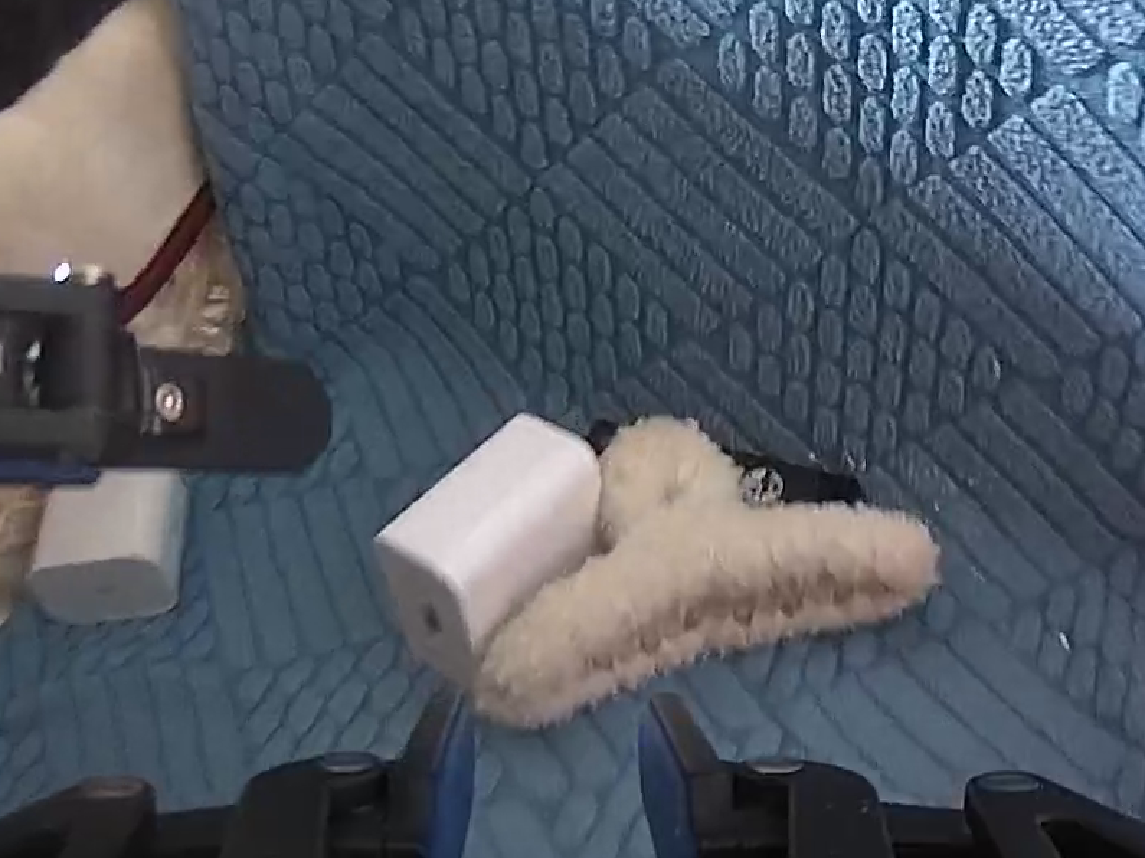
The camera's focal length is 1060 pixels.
Operator: Which of the fluffy cream hair clip or the white charger block at <493, 534> could be slid left, as the camera sees it, without getting any closer to the other?
Robot: The white charger block.
Operator: Would 'it's to the right of the white charger block at <493, 534>' be a correct hint for locating the fluffy cream hair clip in this photo?
Robot: Yes.
Operator: Which way should the blue quilted cushion at <824, 78> slide to reach the nearer side edge of the photo, right or left?
Robot: Right.
